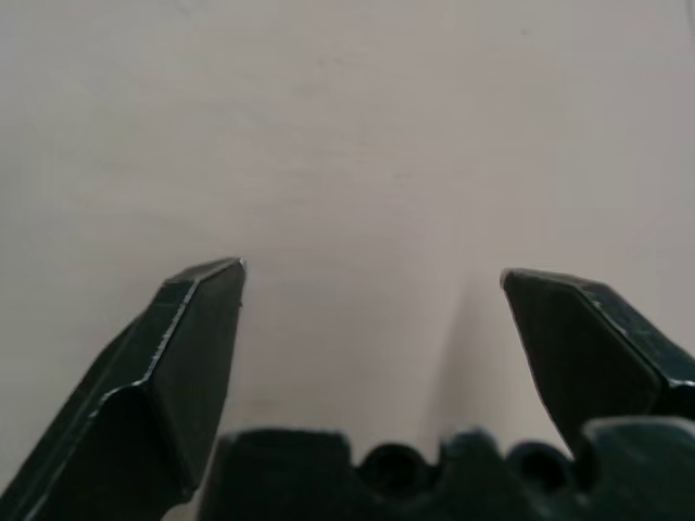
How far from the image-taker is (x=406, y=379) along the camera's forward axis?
11.4cm

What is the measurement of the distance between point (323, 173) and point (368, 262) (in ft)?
0.091

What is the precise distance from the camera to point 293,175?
0.116 m

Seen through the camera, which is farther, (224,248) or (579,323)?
(224,248)

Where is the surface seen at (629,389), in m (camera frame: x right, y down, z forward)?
(0.041, 0.019, 0.061)

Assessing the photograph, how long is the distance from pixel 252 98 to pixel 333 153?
26 millimetres

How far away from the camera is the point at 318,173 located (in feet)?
0.389

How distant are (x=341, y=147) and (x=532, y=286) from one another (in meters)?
0.064

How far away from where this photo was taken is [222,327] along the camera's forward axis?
82 mm

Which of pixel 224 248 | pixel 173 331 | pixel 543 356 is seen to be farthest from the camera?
pixel 224 248

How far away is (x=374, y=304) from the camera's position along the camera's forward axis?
0.116 m

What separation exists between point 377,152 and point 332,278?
1.62 inches

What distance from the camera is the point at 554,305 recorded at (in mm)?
80

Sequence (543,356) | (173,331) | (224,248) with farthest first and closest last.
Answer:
1. (224,248)
2. (543,356)
3. (173,331)

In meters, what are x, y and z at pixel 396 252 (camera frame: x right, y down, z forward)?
(0.015, -0.002, 0.122)

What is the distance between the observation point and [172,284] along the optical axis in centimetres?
7.3

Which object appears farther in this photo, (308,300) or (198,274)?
(308,300)

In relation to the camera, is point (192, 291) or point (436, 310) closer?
point (192, 291)

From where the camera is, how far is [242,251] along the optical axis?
0.347 feet

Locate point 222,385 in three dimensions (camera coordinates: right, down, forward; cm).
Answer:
(-2.3, 2.4, 8.1)

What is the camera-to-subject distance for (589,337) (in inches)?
2.73
